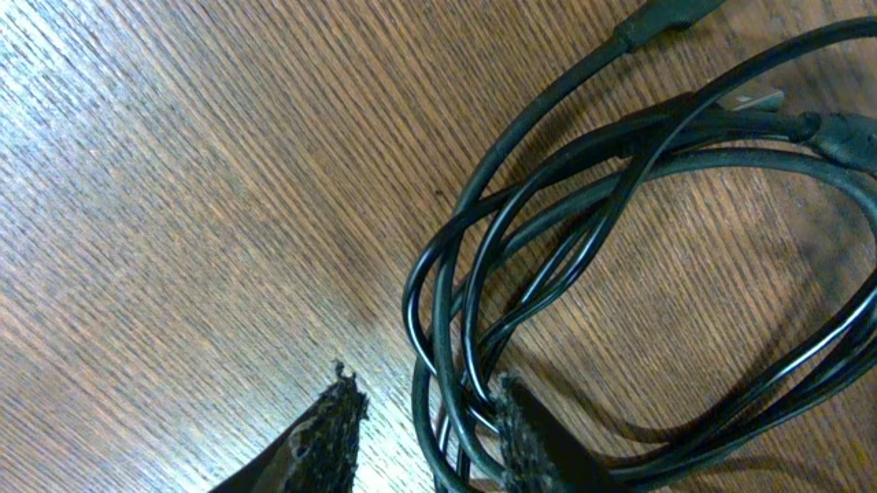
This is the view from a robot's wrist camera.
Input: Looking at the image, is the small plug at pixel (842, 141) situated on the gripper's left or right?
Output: right
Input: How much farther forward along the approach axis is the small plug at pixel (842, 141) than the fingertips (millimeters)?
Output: ~27 millimeters
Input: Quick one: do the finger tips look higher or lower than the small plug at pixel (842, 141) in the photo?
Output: lower
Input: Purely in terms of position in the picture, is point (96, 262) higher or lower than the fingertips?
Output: higher
